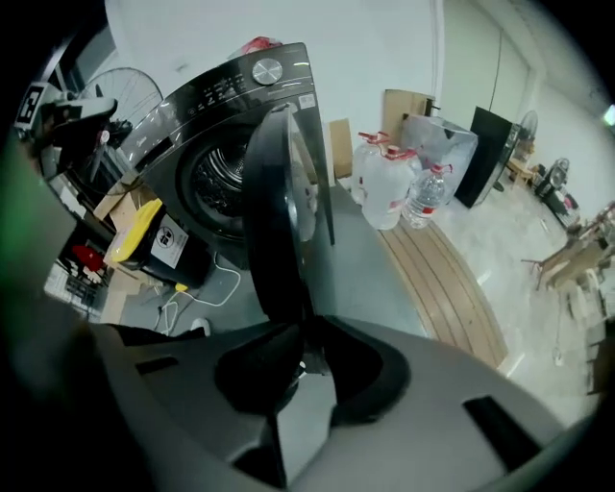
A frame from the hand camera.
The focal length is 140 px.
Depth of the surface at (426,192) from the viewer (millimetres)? The camera is 775mm from the surface at (426,192).
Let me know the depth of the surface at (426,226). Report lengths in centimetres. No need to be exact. It's about 95cm away.
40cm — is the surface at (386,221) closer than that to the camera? No
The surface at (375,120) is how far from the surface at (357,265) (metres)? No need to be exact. They're about 1.21m apart.
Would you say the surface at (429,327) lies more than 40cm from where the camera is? Yes
